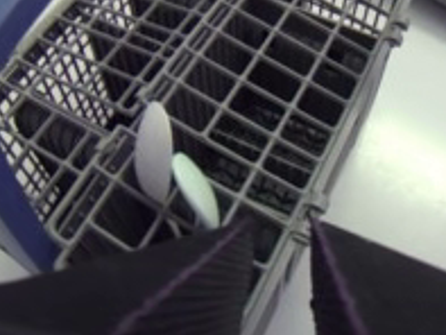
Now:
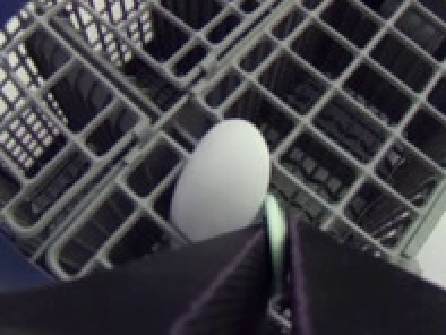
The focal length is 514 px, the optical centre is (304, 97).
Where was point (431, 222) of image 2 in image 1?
[314, 169]
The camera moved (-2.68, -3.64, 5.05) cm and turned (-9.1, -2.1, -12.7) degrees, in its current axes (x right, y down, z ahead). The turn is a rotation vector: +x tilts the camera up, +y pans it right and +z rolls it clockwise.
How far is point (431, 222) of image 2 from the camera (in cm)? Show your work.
Same point in image 1: (314, 169)
Lens distortion: too large to triangulate
Estimated depth ≈ 13.3 cm
